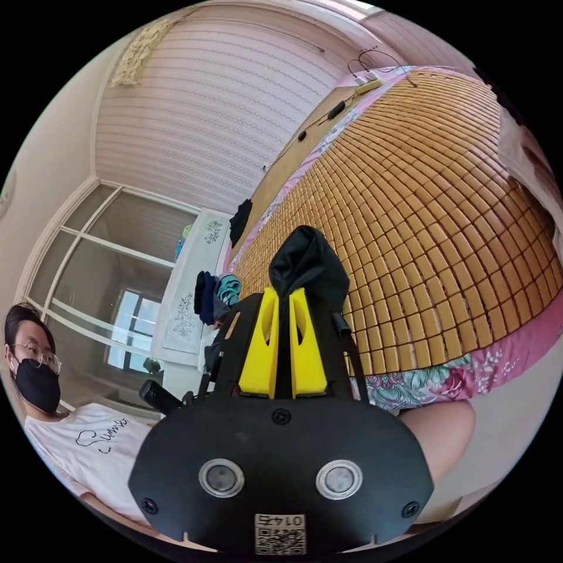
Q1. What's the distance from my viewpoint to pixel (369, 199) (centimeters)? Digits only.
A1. 33.3

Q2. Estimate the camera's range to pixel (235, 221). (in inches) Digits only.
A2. 69.3

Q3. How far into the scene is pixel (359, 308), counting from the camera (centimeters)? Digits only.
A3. 29.6

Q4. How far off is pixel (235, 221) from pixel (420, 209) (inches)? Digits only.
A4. 72.4

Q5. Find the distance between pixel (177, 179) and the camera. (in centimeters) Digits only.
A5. 155.2

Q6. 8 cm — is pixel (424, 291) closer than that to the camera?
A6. No.

